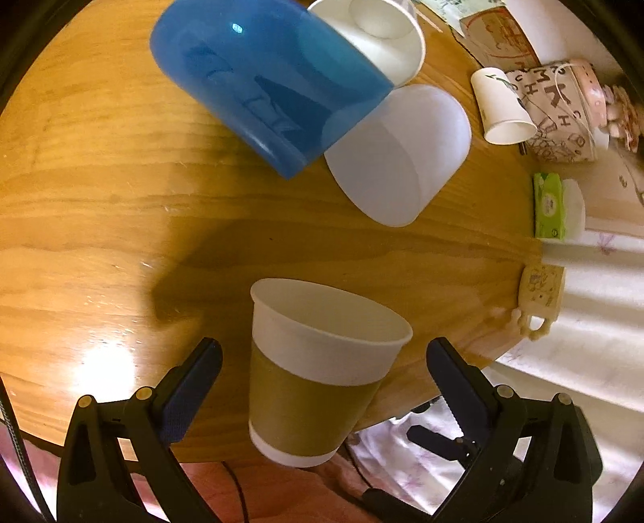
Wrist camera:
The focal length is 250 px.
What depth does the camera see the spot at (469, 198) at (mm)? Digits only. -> 209
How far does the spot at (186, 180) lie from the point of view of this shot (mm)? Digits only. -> 101
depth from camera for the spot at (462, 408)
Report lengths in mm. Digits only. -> 67
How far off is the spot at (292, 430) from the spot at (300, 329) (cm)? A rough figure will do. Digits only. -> 5
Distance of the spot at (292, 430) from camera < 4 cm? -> no
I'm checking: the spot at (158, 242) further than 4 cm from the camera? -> yes
